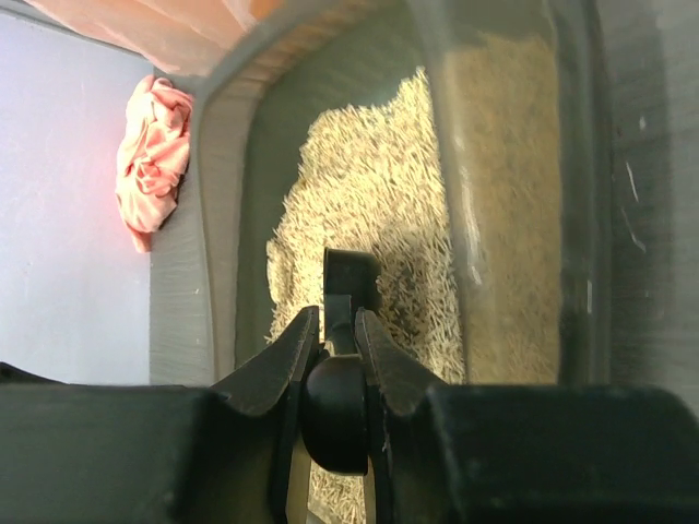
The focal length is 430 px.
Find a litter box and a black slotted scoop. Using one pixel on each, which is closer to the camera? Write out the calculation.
Litter box: pixel (321, 55), depth ≈ 27.7 cm
Black slotted scoop: pixel (351, 272), depth ≈ 19.5 cm
Comparison: 19.5 < 27.7
Closer to the camera: black slotted scoop
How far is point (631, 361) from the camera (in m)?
0.181
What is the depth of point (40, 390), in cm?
3.4
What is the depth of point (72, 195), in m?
0.704
